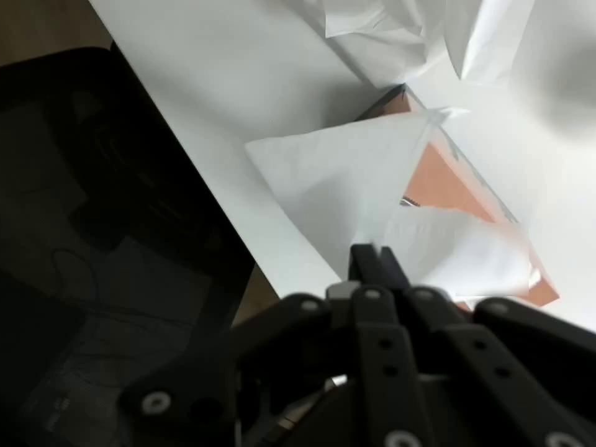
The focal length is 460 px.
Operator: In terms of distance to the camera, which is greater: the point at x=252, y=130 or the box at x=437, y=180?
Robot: point at x=252, y=130
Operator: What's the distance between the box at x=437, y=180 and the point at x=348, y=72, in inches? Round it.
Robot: 6
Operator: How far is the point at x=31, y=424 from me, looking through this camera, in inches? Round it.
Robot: 20
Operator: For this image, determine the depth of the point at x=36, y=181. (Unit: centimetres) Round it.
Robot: 59
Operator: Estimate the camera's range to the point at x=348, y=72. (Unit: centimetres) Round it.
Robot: 47
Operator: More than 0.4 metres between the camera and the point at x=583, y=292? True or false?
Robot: True.
